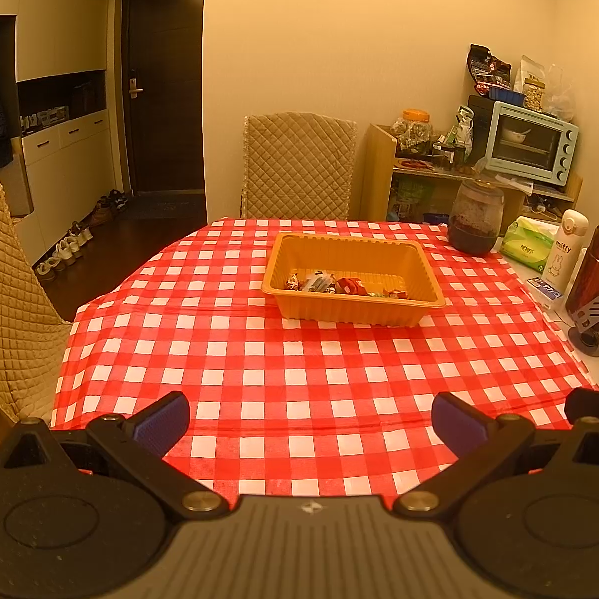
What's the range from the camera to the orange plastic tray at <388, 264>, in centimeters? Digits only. 70.3
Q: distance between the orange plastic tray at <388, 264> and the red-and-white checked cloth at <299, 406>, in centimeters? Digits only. 36.5
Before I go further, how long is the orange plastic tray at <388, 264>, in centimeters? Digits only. 27.7
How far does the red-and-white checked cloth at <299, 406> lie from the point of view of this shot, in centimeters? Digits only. 44.6
